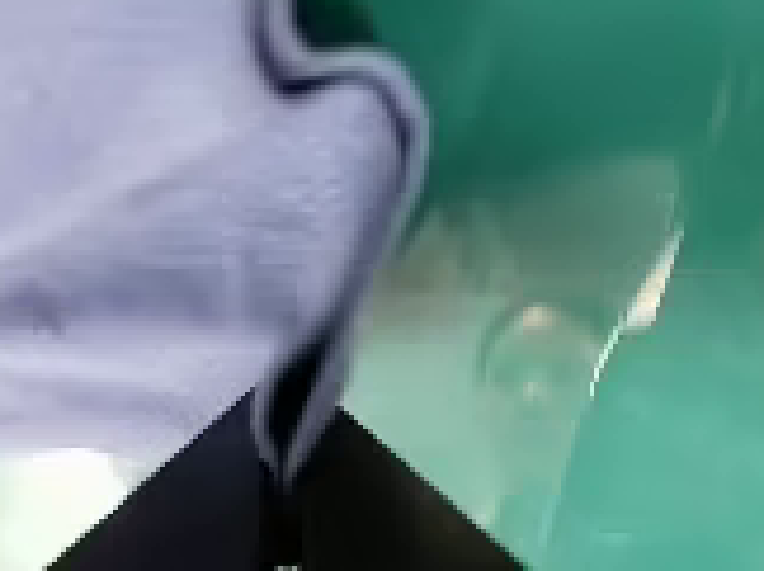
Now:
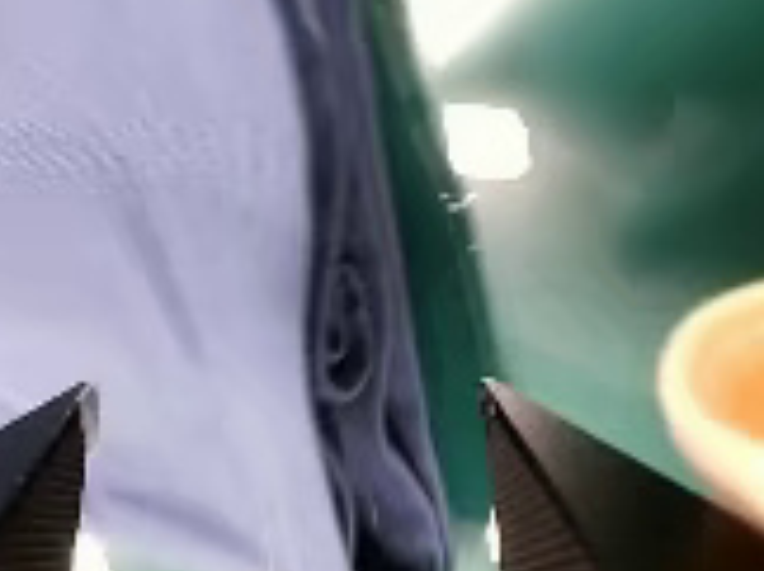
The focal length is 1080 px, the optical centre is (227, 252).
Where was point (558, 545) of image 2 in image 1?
on the gripper
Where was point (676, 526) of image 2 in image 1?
on the gripper
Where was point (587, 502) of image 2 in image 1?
on the gripper
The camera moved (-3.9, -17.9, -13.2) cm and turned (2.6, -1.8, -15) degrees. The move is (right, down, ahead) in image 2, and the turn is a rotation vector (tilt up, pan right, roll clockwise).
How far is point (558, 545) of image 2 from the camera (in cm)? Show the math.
In image 1: it moves with the camera, so can't triangulate
Depth: about 13.1 cm
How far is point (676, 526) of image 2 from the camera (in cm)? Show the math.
In image 1: it moves with the camera, so can't triangulate
Depth: about 11.4 cm
